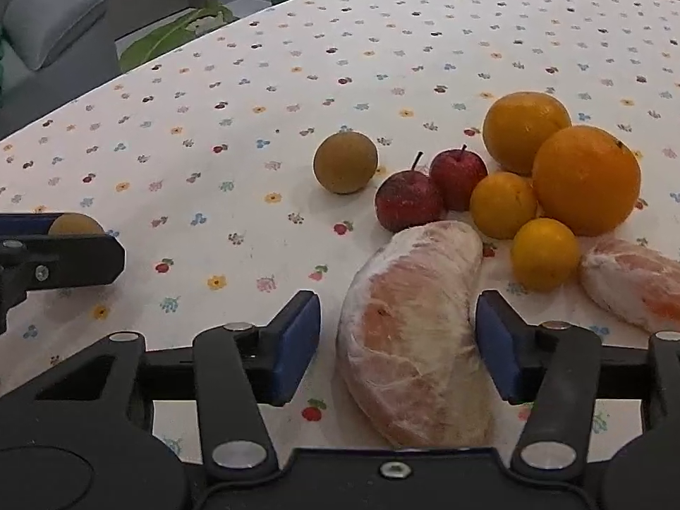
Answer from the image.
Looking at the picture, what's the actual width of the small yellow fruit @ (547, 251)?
~2.4 centimeters
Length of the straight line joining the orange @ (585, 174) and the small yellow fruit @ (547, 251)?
~3.3 centimeters
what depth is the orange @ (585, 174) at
~18.0 centimeters
